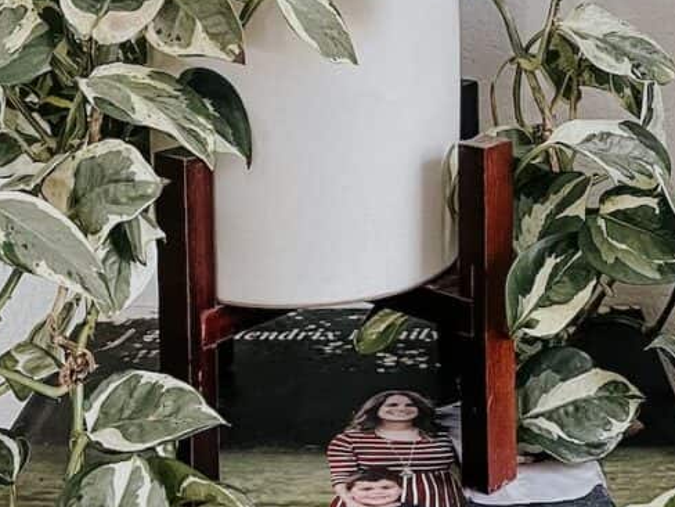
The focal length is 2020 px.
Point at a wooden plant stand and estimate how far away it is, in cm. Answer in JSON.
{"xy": [435, 304], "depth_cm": 84.7}
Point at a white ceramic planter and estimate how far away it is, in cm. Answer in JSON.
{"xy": [342, 141], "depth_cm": 82.0}
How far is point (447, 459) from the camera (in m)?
0.856
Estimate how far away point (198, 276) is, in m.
0.824
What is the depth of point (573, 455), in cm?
84.7
